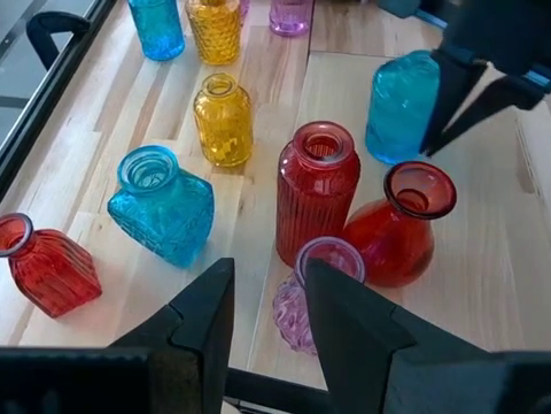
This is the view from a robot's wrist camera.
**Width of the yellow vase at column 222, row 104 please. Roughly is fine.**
57 mm

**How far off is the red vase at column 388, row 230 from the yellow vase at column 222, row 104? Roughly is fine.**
201 mm

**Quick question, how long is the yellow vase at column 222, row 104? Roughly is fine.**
100 mm

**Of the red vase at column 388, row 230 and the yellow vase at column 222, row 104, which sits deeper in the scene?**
The yellow vase

